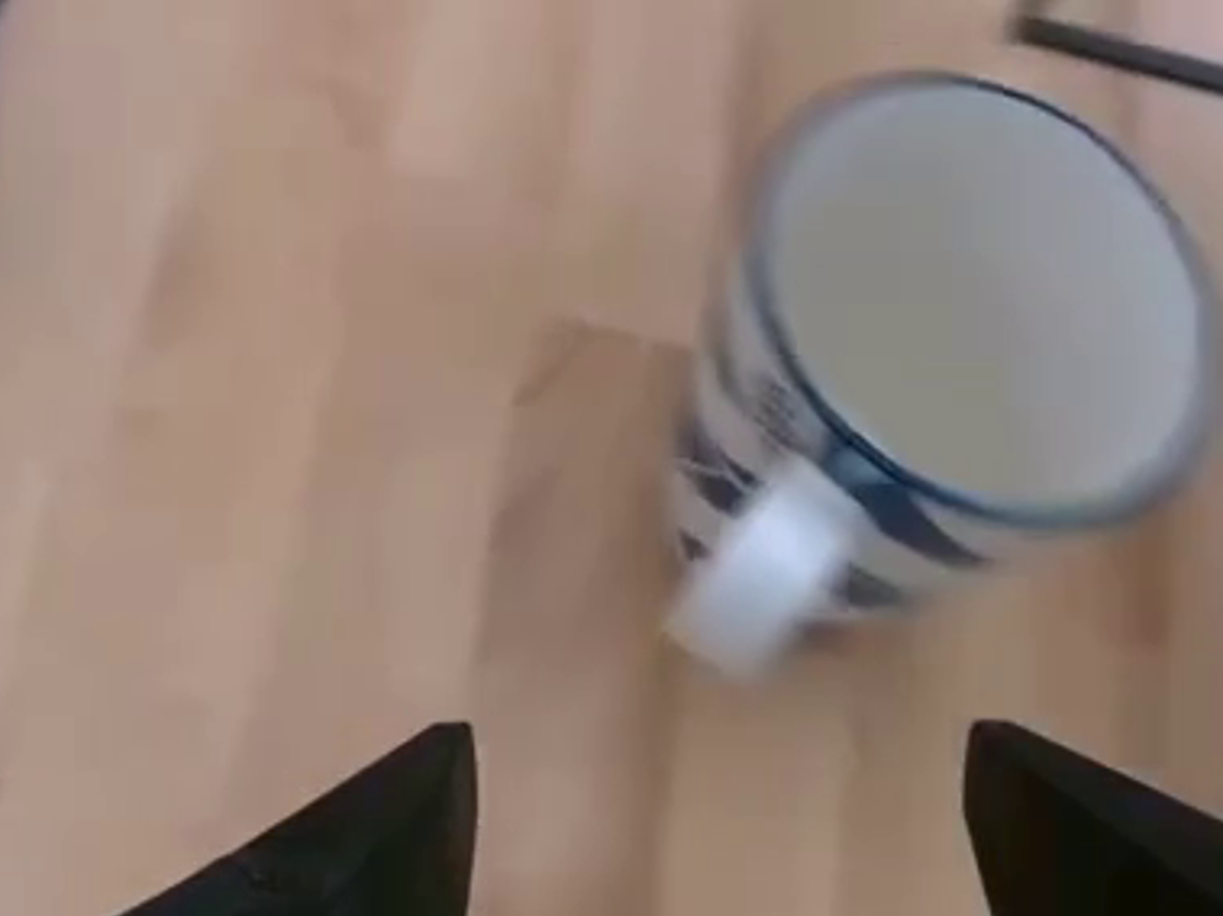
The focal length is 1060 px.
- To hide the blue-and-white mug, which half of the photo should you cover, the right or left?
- right
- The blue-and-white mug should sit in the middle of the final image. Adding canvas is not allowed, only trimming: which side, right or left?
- left
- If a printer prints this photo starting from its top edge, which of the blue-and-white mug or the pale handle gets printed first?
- the blue-and-white mug
